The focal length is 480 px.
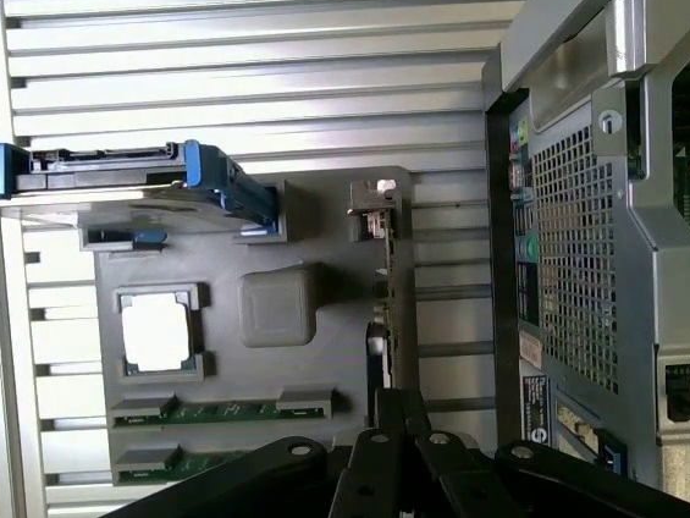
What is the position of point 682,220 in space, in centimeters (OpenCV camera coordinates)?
(11.9, -1.4, 16.4)

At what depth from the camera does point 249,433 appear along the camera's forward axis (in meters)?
0.330

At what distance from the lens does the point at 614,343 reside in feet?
0.611

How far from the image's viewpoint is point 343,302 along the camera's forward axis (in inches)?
12.88

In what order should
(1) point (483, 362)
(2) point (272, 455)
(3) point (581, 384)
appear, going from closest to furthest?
(2) point (272, 455) → (3) point (581, 384) → (1) point (483, 362)

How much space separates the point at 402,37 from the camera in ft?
1.082

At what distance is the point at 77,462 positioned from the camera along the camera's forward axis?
1.130 feet

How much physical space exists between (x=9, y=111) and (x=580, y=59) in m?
0.370

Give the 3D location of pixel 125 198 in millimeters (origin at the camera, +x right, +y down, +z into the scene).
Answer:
(-82, -22, 182)

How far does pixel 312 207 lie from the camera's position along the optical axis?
0.328 m

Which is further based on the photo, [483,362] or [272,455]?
[483,362]

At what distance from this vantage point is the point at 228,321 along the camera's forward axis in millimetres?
331

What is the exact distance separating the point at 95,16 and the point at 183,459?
1.021 ft

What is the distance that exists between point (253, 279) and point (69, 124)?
0.802 ft

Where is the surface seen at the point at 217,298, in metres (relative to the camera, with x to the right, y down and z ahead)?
(-0.087, 0.027, 0.331)

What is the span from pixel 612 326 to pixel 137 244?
0.872ft

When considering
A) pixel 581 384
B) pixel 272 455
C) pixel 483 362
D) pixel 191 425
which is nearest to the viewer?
pixel 272 455

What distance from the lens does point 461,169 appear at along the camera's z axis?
329mm

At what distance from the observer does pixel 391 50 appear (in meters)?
0.331

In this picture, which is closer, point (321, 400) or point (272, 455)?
point (272, 455)

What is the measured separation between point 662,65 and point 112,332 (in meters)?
0.339

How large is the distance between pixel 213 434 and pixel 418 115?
261 mm

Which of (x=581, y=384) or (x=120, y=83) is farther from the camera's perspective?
(x=120, y=83)
